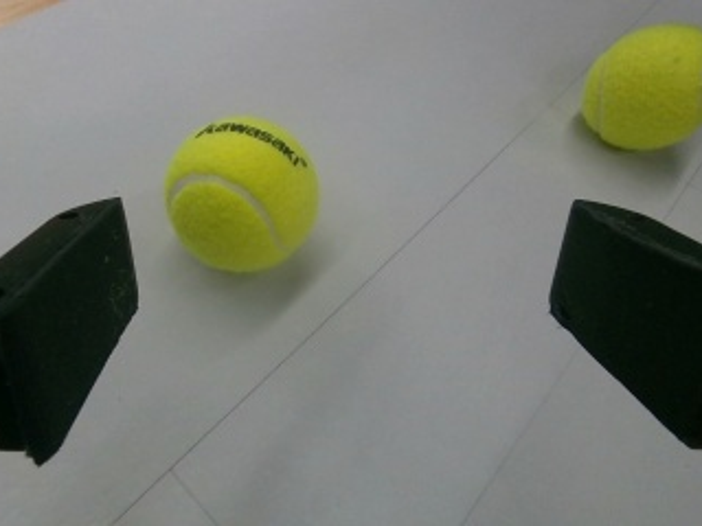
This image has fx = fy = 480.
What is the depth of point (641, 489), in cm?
18.5
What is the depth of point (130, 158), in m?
0.255
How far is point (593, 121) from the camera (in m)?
0.278
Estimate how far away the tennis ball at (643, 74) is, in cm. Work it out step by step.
Actual size ≈ 6.3 cm
Opposite edges: (613, 44), (697, 128)
Size in pixels = √((697 − 613)² + (128 − 44)²) = 119 px
Distance from the camera = focal length × actual size / size in pixels = 480 × 6.3 / 119 = 25.4 cm
